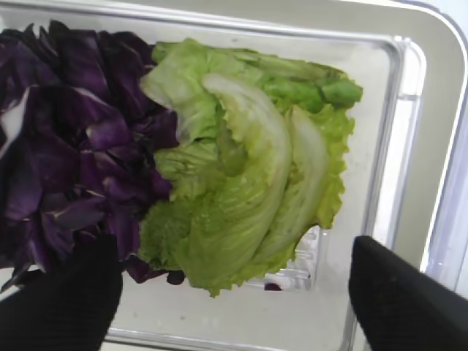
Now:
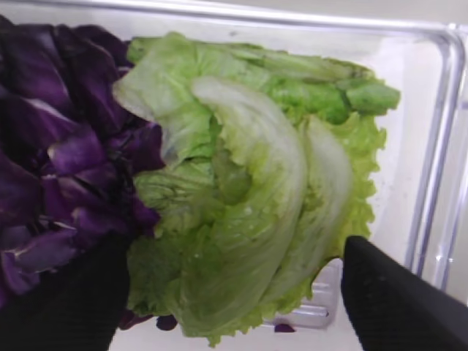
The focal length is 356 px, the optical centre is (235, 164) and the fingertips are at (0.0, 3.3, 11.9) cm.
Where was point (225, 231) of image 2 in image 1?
[226, 196]
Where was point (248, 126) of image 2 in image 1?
[245, 111]
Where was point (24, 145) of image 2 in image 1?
[67, 125]
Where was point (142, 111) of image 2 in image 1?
[162, 100]
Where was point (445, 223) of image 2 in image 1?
[394, 191]
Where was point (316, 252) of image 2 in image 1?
[299, 219]
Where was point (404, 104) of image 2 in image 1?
[365, 97]
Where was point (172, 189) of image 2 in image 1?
[183, 164]
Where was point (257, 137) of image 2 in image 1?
[252, 120]
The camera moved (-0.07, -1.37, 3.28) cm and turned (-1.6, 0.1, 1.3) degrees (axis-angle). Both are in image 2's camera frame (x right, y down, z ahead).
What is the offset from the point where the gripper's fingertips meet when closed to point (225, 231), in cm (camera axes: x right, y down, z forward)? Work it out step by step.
In image 1: (226, 196)
Lens distortion: small
With the camera's turn undone = (226, 196) rotated by (1.6, -0.1, -1.3) degrees = (226, 186)
Disparity in y = 186 - 231 = -45 px
Pixels from centre = 186 - 164 = 22 px
Depth = (focal length × move down - pixels from centre × move ahead) / disparity = (356 × (-1.37) - 22 × 3.28) / (-45) = (-487.72 - 72.16) / (-45) = -559.88 / (-45) = 12.4 cm
Right of the camera = (x - centre x) × depth / focal length = (225 - 235) × 12.4 / 356 = -0.3 cm
Down from the camera = (y - centre y) × depth / focal length = (231 - 164) × 12.4 / 356 = 2.3 cm
From the fingertips = (right, down, depth) - fingertips = (-0.3, 2.3, 12.4) - (0.0, 3.3, 11.9) = (-0.3, -1.0, 0.5) cm
Would the fingertips close on that exact spot? maybe
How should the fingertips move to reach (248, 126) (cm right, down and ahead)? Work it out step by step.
In image 1: (245, 111)
Lens distortion: small
With the camera's turn undone = (245, 111) rotated by (1.6, -0.1, -1.3) degrees = (243, 101)
Disparity in y = 101 - 126 = -25 px
Pixels from centre = 101 - 164 = -63 px
Depth = (focal length × move down - pixels from centre × move ahead) / disparity = (356 × (-1.37) - (-63) × 3.28) / (-25) = (-487.72 - (-206.64)) / (-25) = -281.08 / (-25) = 11.2 cm
Right of the camera = (x - centre x) × depth / focal length = (248 - 235) × 11.2 / 356 = 0.4 cm
Down from the camera = (y - centre y) × depth / focal length = (126 - 164) × 11.2 / 356 = -1.2 cm
From the fingertips = (right, down, depth) - fingertips = (0.4, -1.2, 11.2) - (0.0, 3.3, 11.9) = (0.4, -4.5, -0.7) cm
Would the fingertips close on that exact spot? no
